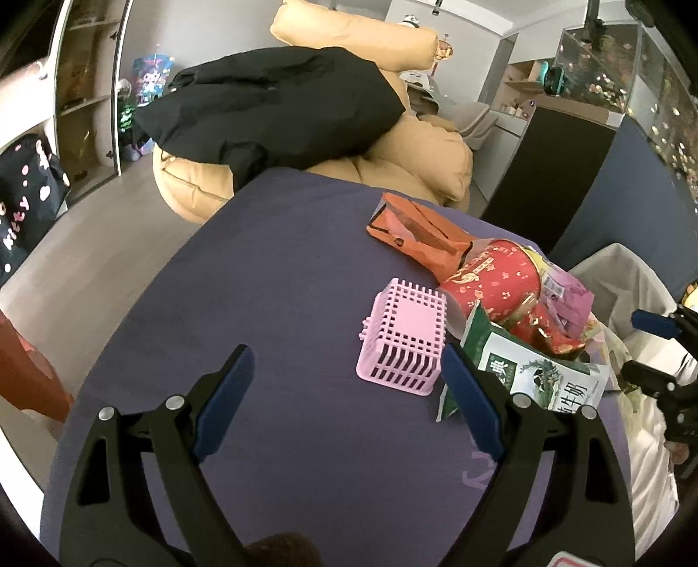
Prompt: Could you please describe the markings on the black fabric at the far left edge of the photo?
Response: The black fabric has scattered pink and white markings on it.

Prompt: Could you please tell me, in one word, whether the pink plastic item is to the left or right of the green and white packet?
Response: Left

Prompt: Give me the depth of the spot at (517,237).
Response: Depth: 42.5 centimeters.

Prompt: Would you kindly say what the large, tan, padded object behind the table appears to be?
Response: It appears to be a padded armchair.

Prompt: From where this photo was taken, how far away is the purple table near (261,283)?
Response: Close to 22.1 centimeters.

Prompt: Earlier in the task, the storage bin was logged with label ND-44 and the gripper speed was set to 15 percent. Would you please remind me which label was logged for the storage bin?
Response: The storage bin was logged with label ND-44.

